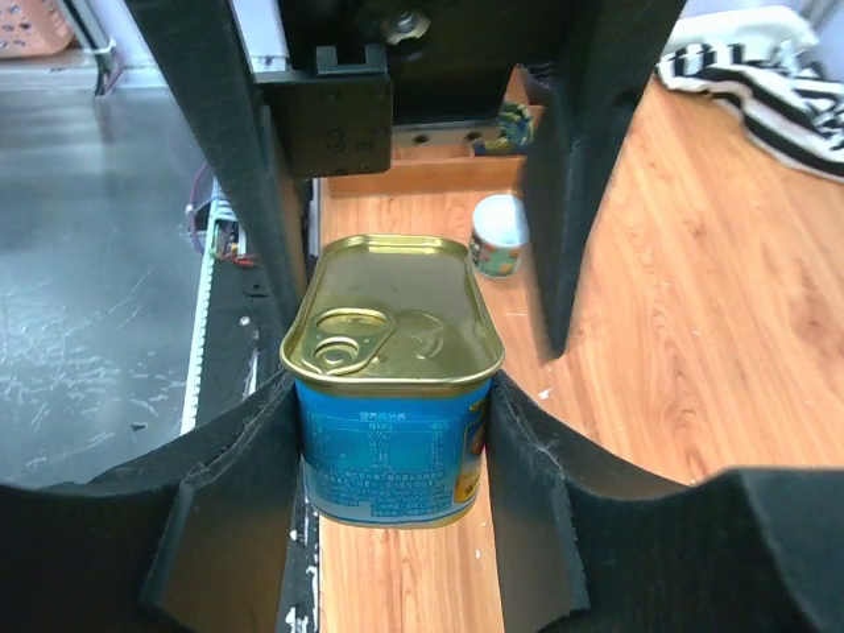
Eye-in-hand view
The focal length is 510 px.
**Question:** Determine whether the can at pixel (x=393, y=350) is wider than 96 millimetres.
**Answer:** no

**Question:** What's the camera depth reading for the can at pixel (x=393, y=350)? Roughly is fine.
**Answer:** 127 millimetres

